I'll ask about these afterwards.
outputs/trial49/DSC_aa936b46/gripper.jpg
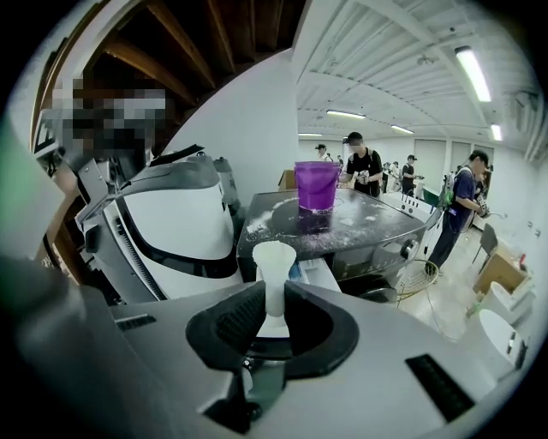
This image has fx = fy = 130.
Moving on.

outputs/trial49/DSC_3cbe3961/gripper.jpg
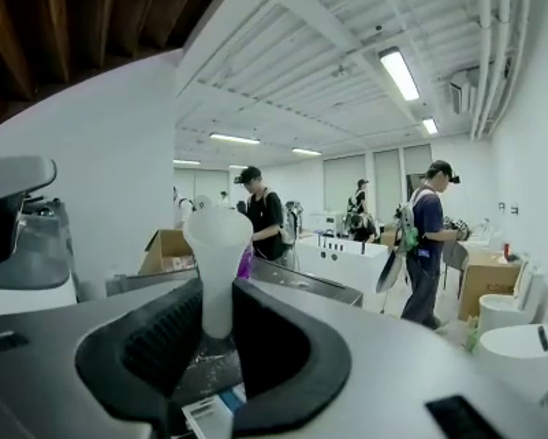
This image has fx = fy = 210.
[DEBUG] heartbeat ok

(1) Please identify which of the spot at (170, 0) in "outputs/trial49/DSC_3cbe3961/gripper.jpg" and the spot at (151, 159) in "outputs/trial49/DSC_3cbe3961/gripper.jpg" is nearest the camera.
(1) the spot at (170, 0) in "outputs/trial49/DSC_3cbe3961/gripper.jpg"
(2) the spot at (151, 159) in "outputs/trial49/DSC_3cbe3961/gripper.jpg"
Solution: 1
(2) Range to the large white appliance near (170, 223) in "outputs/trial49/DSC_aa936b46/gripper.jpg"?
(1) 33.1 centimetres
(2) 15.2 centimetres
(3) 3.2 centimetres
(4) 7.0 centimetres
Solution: 1
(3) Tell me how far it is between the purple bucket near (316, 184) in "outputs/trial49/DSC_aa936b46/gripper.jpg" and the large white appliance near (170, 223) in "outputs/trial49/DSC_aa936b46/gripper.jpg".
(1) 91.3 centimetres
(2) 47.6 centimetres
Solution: 2
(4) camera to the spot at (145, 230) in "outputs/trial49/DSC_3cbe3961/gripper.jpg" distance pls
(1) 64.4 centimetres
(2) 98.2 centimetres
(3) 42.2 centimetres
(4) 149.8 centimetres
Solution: 4
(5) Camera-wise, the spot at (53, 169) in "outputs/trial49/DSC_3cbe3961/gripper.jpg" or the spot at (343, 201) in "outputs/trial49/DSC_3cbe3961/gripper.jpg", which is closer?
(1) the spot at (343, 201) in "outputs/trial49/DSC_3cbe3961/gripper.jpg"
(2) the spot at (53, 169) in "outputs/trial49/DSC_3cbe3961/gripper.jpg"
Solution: 2
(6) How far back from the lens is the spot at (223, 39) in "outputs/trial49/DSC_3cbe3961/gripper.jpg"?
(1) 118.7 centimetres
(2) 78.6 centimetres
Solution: 1
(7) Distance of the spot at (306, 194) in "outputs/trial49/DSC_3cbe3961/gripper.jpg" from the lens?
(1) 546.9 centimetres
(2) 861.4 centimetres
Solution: 1
